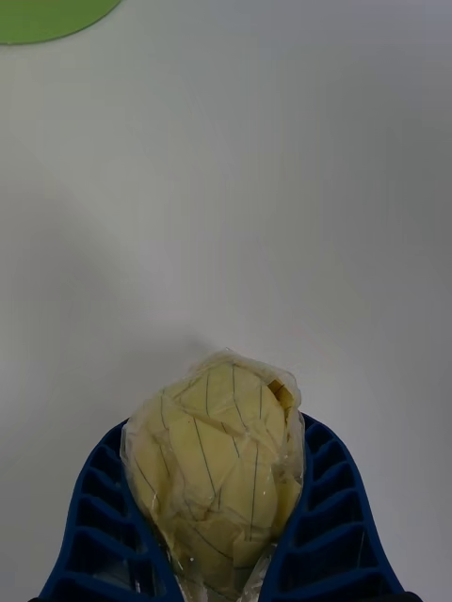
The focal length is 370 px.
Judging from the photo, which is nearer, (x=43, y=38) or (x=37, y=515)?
(x=37, y=515)

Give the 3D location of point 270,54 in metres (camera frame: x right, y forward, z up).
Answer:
(0.027, 0.218, 0.148)

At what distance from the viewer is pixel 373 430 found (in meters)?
0.175

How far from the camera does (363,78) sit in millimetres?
221

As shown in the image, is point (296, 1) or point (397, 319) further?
point (296, 1)

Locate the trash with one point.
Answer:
(215, 461)

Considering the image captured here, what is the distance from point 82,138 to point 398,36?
8.08 inches

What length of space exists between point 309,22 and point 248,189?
0.407 feet

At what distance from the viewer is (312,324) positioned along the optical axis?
18.3 centimetres

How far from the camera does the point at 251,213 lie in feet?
0.634

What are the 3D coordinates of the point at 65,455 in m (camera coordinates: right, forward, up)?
(-0.069, 0.159, -0.066)

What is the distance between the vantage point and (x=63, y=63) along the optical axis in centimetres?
20.3

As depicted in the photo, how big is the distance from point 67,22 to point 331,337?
22.0cm

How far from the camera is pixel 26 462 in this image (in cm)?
15.7

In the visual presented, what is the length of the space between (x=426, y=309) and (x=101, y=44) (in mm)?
231

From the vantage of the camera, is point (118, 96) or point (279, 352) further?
point (118, 96)

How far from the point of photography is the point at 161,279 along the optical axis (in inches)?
7.12

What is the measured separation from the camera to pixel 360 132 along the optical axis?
0.212 metres
